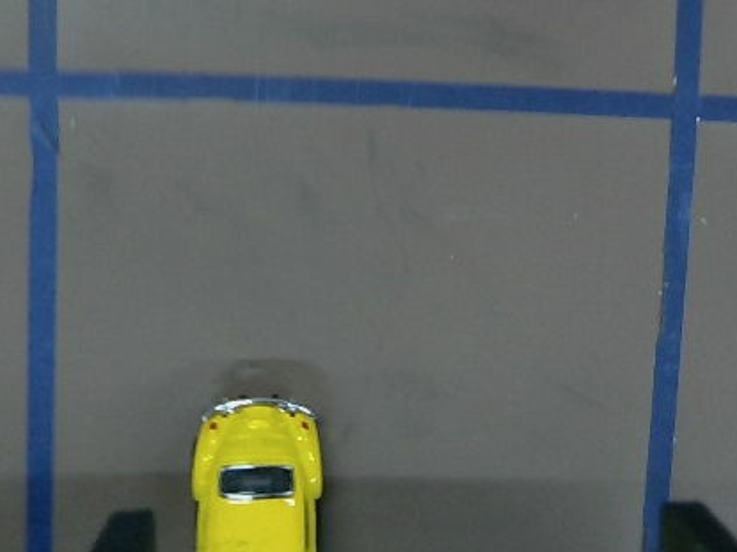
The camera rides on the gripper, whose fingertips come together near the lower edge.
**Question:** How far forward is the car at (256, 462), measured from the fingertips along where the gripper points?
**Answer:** 0.115 m.

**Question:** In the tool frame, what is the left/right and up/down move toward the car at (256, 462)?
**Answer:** Left: 0.041 m, down: 0.032 m.

